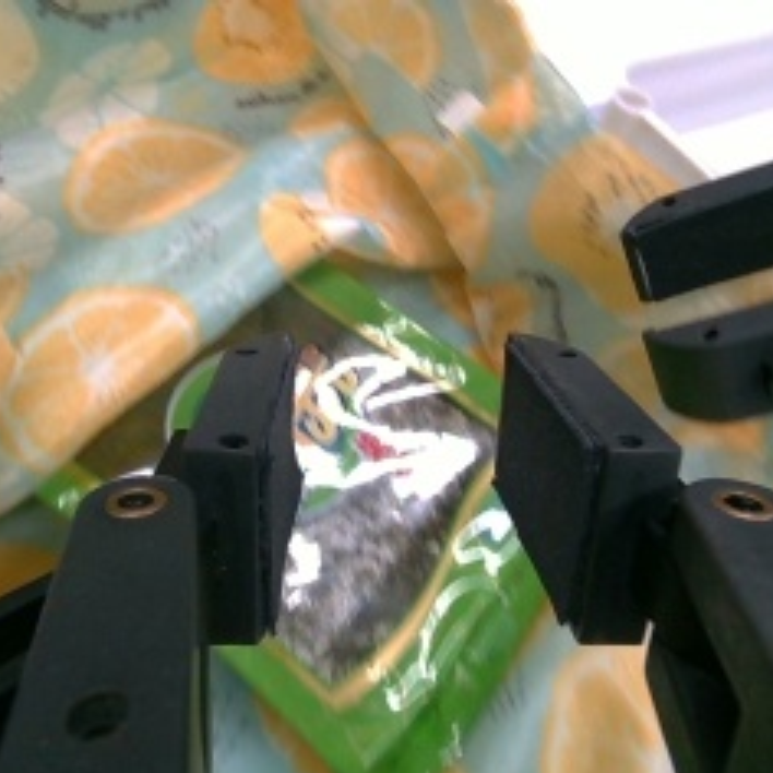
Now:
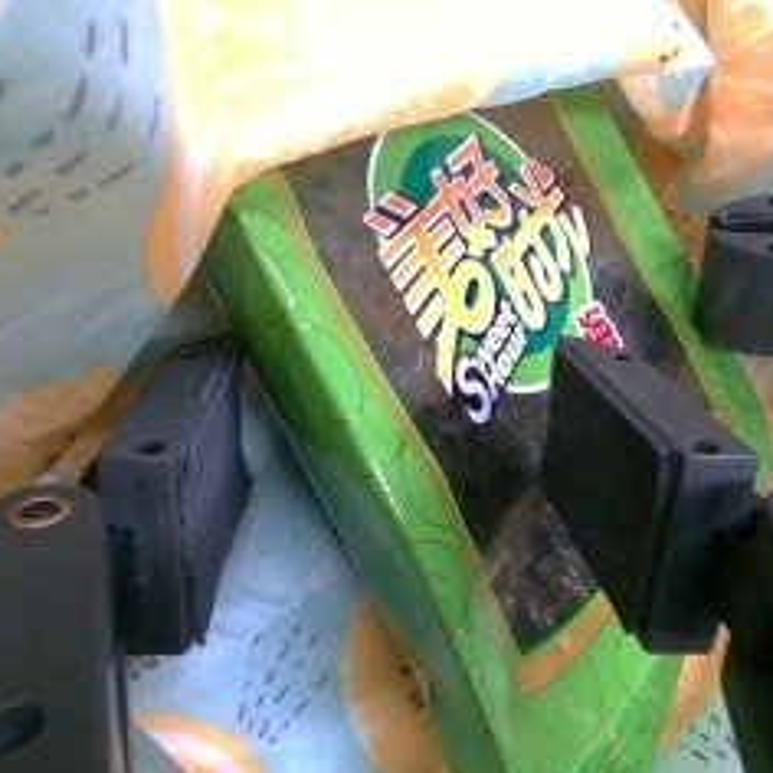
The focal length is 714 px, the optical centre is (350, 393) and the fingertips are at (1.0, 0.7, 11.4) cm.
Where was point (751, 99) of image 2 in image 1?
[452, 209]
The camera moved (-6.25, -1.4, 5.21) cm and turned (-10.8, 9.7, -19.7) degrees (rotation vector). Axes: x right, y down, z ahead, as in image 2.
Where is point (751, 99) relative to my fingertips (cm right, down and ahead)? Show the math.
Match in image 1: (452, 209)
Lens distortion: small
Corrected for the turn = (452, 209) rotated by (10.8, -9.7, 19.7) degrees = (417, 91)
Parallax in x = 417 - 751 = -334 px
Pixels from centre = 417 - 350 = 67 px
Depth = (focal length · move right - pixels from centre · move ahead) / parallax = (714 · (-6.25) - 67 · 5.21) / (-334) = (-4462.5 - 349.07) / (-334) = -4811.57 / (-334) = 14.4 cm
Right of the camera = (x - centre x) · depth / focal length = (751 - 350) · 14.4 / 714 = 8.1 cm
Down from the camera = (y - centre y) · depth / focal length = (99 - 393) · 14.4 / 714 = -5.9 cm
Offset = (right, down, depth) - fingertips = (8.1, -5.9, 14.4) - (1.0, 0.7, 11.4) = (7.1, -6.6, 3.0) cm
Between the fingers? no
